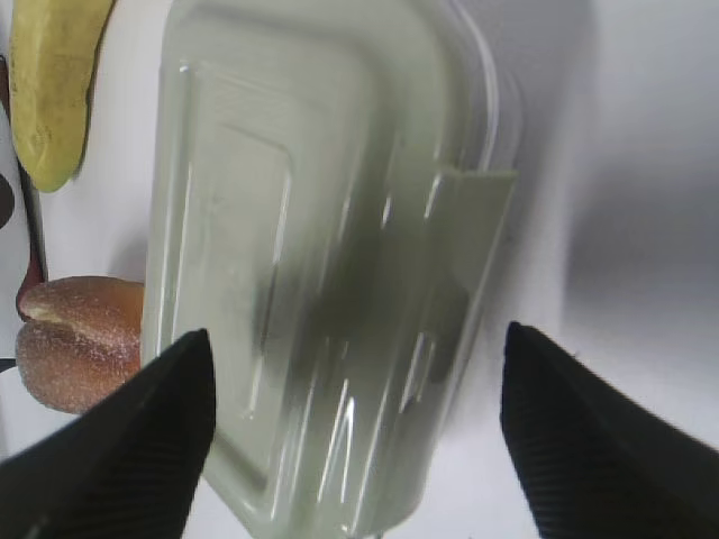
Which of the lunch box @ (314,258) and the banana has the smaller distance to the fingertips?
My pick is the lunch box.

what's the forward distance to the bread from the fingertips along the gripper's pointing direction
Roughly 10.6cm.

What lateral offset do the fingertips have to make up to be aligned with the bread?
Estimate: 11.8cm left.

